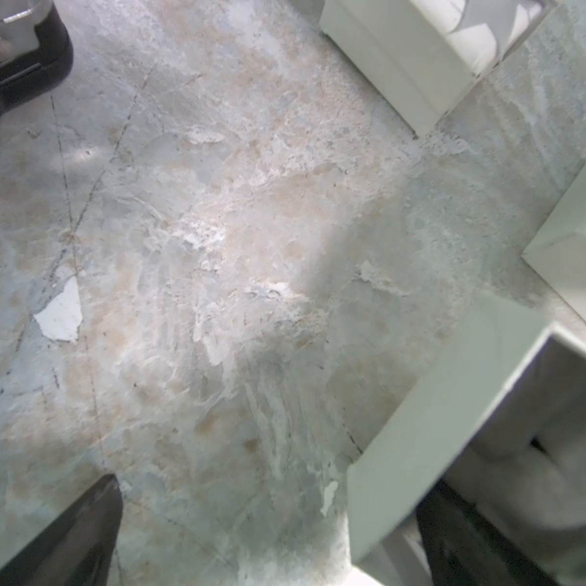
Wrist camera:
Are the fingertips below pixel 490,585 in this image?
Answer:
No.
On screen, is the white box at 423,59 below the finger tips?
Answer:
No.
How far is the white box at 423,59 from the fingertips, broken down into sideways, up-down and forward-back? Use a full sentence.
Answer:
To touch the white box at 423,59, the robot must shift its gripper 2.5 inches right, 4.3 inches up and 3.8 inches forward.
